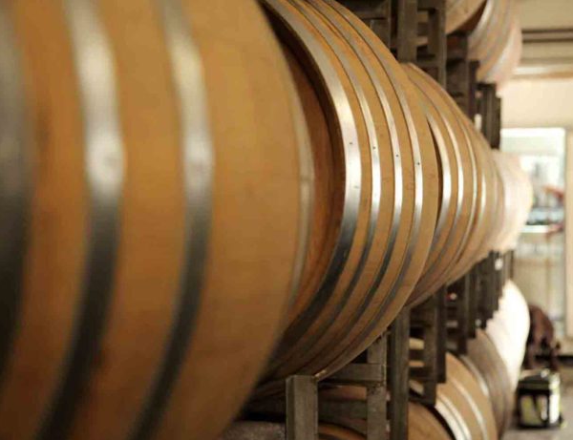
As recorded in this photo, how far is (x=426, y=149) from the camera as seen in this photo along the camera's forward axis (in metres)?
2.07

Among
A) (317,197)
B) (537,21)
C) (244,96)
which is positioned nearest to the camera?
(244,96)

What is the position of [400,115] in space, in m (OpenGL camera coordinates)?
(0.23, 0.21, -1.95)

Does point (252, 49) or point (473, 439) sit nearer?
point (252, 49)

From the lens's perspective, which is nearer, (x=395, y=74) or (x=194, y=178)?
(x=194, y=178)

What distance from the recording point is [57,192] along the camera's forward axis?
32.7 inches

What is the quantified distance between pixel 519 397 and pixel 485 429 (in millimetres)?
3834

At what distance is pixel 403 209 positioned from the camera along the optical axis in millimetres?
1860

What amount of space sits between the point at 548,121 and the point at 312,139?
974cm

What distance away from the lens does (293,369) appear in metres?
1.93

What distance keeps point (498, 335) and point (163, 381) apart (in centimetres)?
571

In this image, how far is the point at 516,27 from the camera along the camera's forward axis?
20.7 feet

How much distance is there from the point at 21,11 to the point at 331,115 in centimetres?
91

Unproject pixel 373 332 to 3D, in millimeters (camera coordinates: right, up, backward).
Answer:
(182, -234, -2041)

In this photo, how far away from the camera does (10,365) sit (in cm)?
84

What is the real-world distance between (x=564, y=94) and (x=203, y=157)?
1047 cm

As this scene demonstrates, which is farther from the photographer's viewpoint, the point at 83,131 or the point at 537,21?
the point at 537,21

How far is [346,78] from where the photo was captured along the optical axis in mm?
1767

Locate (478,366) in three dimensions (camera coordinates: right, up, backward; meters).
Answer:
(1.07, -0.82, -5.46)

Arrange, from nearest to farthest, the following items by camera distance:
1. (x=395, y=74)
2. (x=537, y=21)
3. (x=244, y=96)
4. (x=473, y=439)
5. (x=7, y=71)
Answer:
(x=7, y=71)
(x=244, y=96)
(x=395, y=74)
(x=473, y=439)
(x=537, y=21)

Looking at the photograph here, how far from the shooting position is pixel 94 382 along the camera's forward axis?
910mm

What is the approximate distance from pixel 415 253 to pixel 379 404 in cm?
72

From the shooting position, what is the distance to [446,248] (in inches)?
112
